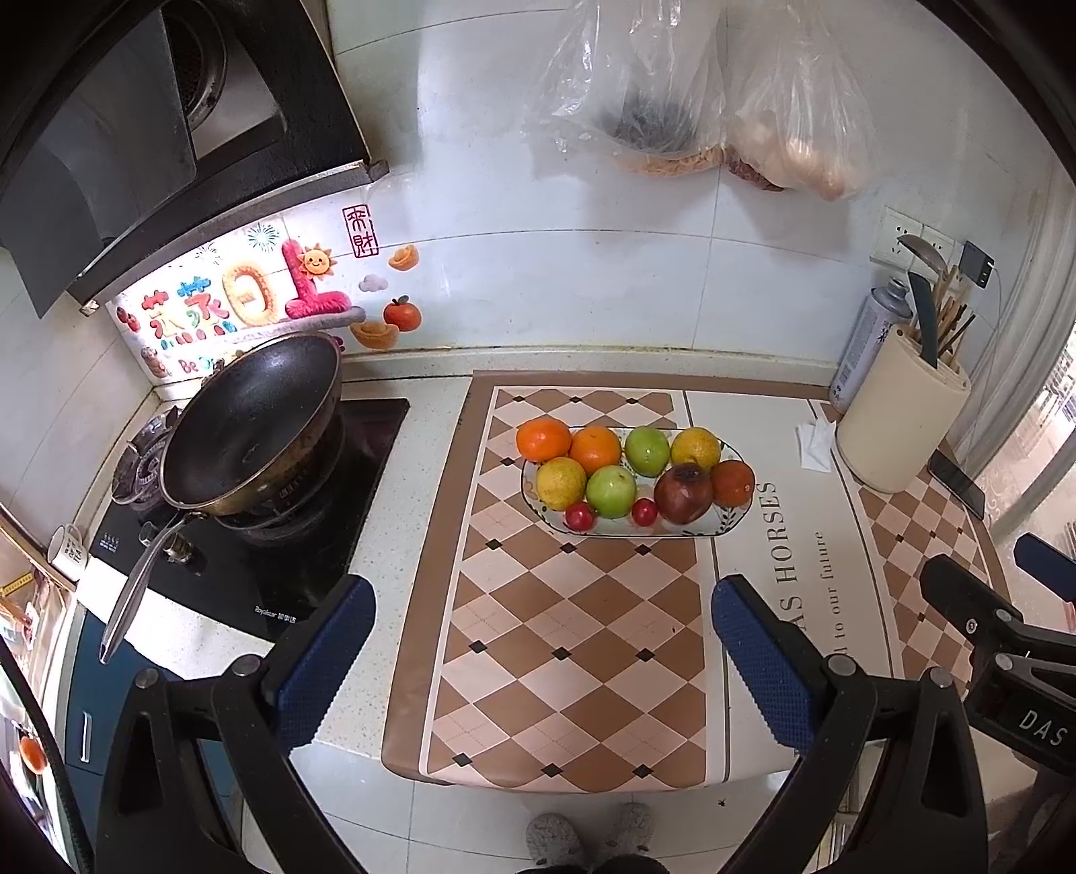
1. What gripper opening do I need for the fruit? Report lengths in mm.
53 mm
2. Find the depth of the fruit. Report lengths in mm.
424 mm
3. Work out how far the plate is from the camera's viewpoint. Report lengths in mm.
431 mm
4. Camera-wise, the wok or the mat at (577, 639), which is closer?
The mat
